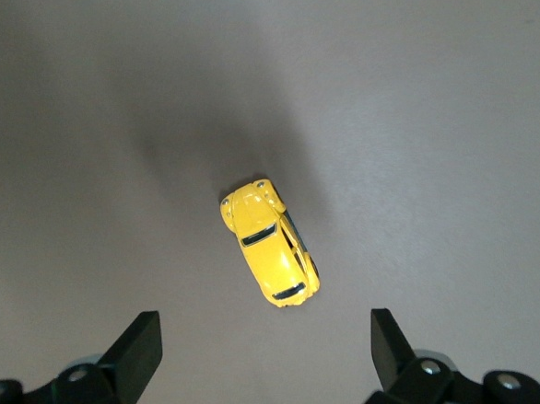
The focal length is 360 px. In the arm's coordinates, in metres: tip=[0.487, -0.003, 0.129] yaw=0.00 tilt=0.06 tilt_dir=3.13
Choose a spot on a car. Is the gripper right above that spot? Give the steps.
Car: pixel (270, 243)
Going straight down, the gripper lands at: (281, 251)
Error right in the image ≈ -0.008 m
Error up in the image ≈ 0.006 m
Image right, in the arm's axes = (cos(yaw), sin(yaw)) = (cos(0.00), sin(0.00)) = (1.000, 0.000)
Image up, in the arm's axes = (-sin(yaw), cos(yaw)) = (0.000, 1.000)
Move = error right × image right + error up × image up = -0.008 × (1.000, 0.000) + 0.006 × (0.000, 1.000) = (-0.008, 0.006) m
Target = tip + move = (0.487, -0.003) + (-0.008, 0.006) = (0.479, 0.003) m
Length of the move = √((-0.008)² + 0.006²) = 0.010 m
Lined up (within 0.02 m)? 0.010 < 0.02, so yes
